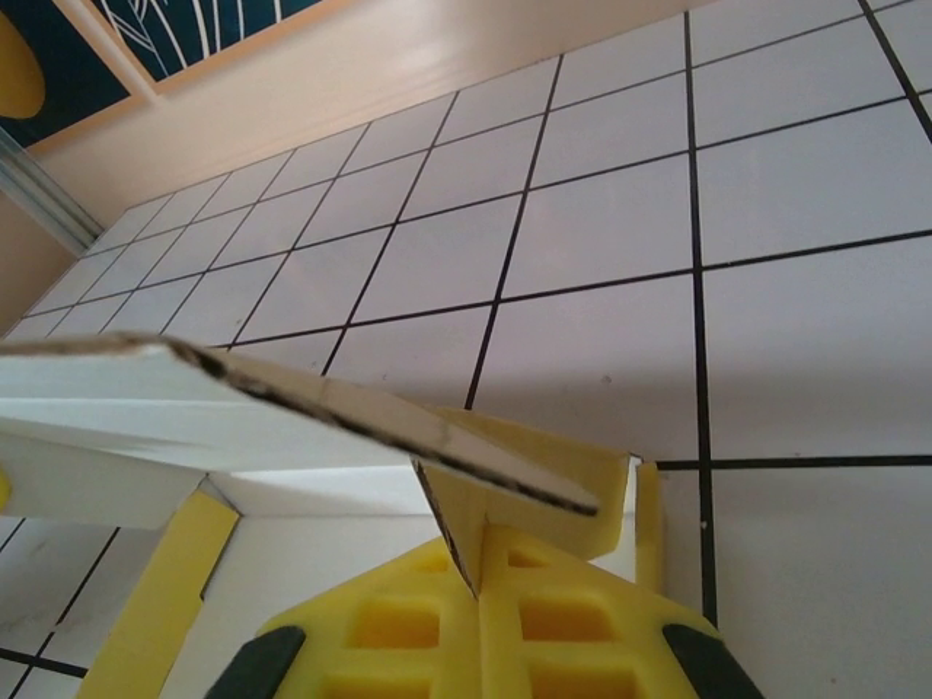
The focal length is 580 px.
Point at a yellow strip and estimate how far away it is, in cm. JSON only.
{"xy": [134, 663], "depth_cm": 22.4}
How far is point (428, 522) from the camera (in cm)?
22.9
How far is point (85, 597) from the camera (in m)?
0.29
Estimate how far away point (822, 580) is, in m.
0.16
